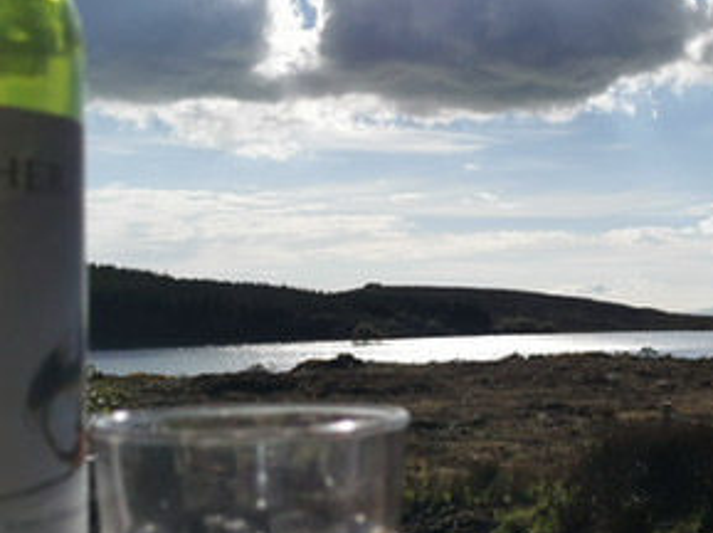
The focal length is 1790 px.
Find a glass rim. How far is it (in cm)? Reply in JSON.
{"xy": [247, 423], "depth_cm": 45.4}
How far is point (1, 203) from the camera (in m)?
0.44
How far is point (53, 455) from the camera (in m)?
0.45
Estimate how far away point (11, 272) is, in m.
0.44
